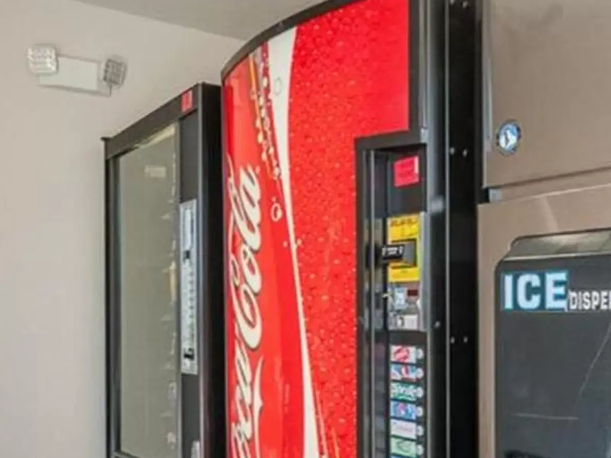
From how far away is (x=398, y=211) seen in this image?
1.53 metres

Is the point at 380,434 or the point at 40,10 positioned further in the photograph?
the point at 40,10

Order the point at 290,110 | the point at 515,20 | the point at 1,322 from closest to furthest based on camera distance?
the point at 515,20
the point at 290,110
the point at 1,322

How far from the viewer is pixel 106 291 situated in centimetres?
338

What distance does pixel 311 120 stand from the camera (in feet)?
5.74

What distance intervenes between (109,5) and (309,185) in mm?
2028

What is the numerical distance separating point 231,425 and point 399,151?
981 mm

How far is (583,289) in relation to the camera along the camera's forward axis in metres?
0.99

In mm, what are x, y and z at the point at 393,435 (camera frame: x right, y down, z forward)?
(170, 401, 1508)

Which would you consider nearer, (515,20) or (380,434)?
(515,20)

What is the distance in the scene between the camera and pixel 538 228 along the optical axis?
1.15m

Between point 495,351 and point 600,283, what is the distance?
9.9 inches

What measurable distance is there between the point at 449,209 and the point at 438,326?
22cm

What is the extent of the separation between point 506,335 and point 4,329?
8.34 feet

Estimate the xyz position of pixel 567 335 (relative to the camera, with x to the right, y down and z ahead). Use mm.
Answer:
(347, 140, 1008)

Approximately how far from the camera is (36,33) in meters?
3.36

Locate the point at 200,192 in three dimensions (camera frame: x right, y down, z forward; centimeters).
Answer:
(-30, -10, 250)

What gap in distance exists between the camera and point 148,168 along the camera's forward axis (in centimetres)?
322

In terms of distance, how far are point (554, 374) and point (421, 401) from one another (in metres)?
0.46

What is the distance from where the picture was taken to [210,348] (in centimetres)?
244

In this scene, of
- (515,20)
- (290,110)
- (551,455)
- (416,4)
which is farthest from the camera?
(290,110)

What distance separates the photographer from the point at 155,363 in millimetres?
3125

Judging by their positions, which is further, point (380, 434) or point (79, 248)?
point (79, 248)
